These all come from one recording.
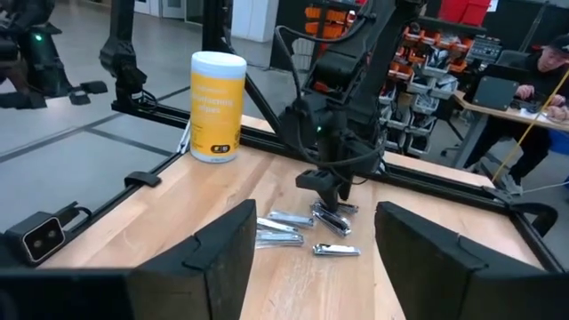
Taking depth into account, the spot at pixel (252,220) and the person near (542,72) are 2.64 m apart.
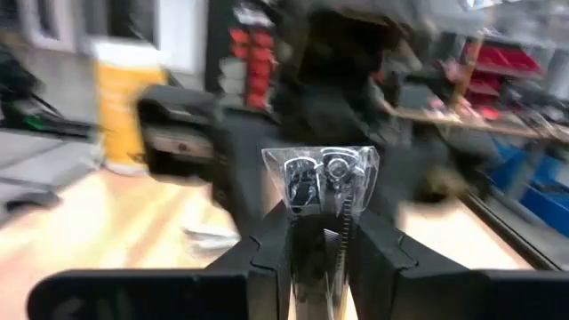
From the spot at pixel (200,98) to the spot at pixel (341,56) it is 0.08 m.
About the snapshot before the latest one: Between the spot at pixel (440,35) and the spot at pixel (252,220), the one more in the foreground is the spot at pixel (252,220).
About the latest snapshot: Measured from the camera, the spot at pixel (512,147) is 2.79 m away.
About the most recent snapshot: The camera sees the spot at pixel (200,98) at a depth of 0.15 m.
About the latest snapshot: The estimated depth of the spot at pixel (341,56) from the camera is 0.15 m.
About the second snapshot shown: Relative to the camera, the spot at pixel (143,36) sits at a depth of 0.54 m.
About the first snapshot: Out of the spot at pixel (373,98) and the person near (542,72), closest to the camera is the spot at pixel (373,98).
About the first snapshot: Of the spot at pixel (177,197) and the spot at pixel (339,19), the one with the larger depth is the spot at pixel (339,19).
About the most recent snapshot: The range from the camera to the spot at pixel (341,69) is 0.15 m.
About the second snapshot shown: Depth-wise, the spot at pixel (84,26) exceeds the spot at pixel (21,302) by 4.49 m.
